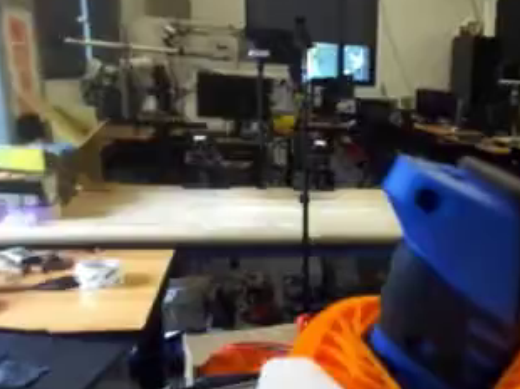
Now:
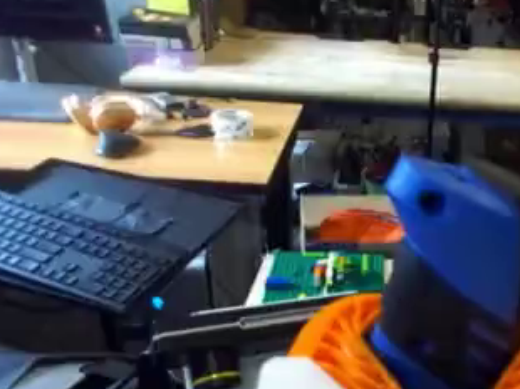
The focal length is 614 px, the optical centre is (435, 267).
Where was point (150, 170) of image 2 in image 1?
[10, 324]
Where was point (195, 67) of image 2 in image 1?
[52, 222]
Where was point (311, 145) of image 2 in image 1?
[180, 292]
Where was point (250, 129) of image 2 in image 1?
[120, 277]
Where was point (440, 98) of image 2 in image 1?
[313, 234]
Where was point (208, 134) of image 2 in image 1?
[73, 285]
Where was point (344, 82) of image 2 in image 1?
[215, 227]
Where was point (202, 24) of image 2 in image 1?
[58, 179]
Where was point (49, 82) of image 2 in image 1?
out of view
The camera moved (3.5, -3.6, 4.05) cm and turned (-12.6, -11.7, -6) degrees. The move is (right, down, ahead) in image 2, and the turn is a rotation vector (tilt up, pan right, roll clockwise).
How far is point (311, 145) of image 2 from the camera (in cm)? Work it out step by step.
In image 1: (180, 292)
Lens distortion: small
Corrected for the turn = (180, 292) rotated by (12.6, 11.7, 6) degrees = (320, 139)
Parallax in x = 320 − 311 = 9 px, too small to triangulate
Depth by eye ≈ 292.7 cm
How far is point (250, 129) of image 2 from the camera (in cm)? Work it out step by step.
In image 1: (120, 277)
Lens distortion: small
Corrected for the turn = (120, 277) rotated by (12.6, 11.7, 6) degrees = (267, 119)
Parallax in x = 267 − 250 = 17 px
Pixels from centre = 267 − 435 = -168 px
Depth = (focal length × move right − pixels from centre × move ahead) / parallax = (614 × 3.5 − (-168) × 4.05) / 17 = (2149 − (-680.4)) / 17 = 2829.4 / 17 = 166.4 cm
